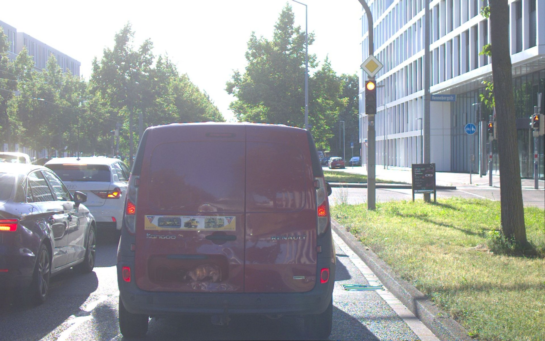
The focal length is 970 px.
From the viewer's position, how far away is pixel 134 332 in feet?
25.0

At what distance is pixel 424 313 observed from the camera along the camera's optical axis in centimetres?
932

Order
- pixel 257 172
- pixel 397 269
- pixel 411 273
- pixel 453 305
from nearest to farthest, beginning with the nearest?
pixel 257 172, pixel 453 305, pixel 411 273, pixel 397 269

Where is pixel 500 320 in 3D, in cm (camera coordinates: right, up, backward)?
(193, -128, -819)

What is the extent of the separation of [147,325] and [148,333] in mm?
76

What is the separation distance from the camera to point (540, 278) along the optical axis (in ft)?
37.1

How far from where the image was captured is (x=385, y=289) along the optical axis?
11541 mm

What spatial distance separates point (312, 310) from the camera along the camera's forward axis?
294 inches

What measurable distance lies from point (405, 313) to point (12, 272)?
152 inches

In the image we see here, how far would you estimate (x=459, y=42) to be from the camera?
72.9 meters

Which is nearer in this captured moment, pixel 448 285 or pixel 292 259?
pixel 292 259

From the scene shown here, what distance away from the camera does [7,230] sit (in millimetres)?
9061

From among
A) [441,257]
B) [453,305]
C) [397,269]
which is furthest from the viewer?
[441,257]

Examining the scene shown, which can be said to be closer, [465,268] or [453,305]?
[453,305]

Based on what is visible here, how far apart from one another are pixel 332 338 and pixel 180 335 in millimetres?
1333

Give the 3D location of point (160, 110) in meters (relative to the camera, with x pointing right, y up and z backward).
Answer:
(-8.03, 4.08, -71.14)

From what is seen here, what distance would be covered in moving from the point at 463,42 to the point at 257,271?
65.3 metres

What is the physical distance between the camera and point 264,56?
6783 centimetres

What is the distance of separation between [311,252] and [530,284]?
149 inches

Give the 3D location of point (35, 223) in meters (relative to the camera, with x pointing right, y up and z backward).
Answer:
(-2.27, -0.54, -9.39)

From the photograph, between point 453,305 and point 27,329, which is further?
point 453,305

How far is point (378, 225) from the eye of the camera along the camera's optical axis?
18413 millimetres

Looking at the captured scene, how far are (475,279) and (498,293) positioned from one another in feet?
2.83
